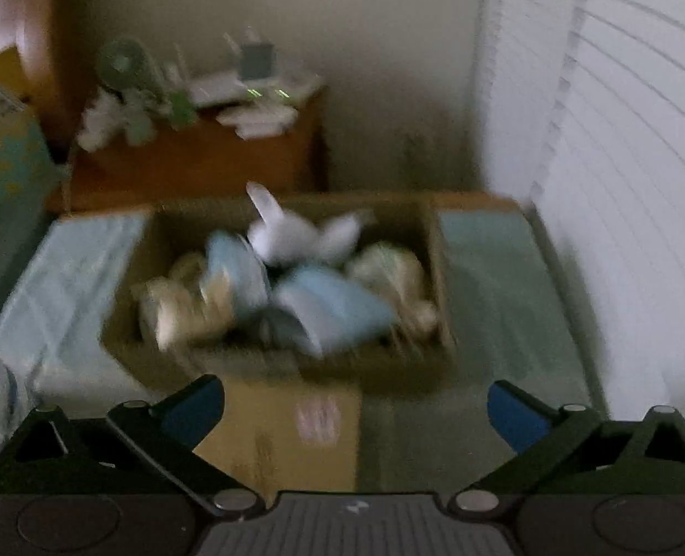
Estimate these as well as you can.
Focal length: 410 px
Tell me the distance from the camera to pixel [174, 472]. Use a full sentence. From the viewpoint of this photo, pixel [174, 472] is 63 millimeters away.
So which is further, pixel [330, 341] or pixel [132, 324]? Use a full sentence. Looking at pixel [330, 341] and pixel [132, 324], the one further back is pixel [132, 324].
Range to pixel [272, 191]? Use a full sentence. From the lens, pixel [272, 191] is about 548 millimeters away.
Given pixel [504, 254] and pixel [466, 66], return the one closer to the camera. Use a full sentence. Of the two, pixel [504, 254] and pixel [466, 66], the one nearest the camera is pixel [504, 254].
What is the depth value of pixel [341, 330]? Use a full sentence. The distance between the camera and pixel [341, 330] comes out to 233 millimeters.
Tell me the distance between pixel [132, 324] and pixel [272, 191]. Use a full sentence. A straight line from pixel [132, 324] to pixel [272, 191] would be 326 millimeters long.
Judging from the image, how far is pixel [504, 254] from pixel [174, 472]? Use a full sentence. Between pixel [504, 254] and pixel [174, 472], the distance is 343 millimeters.
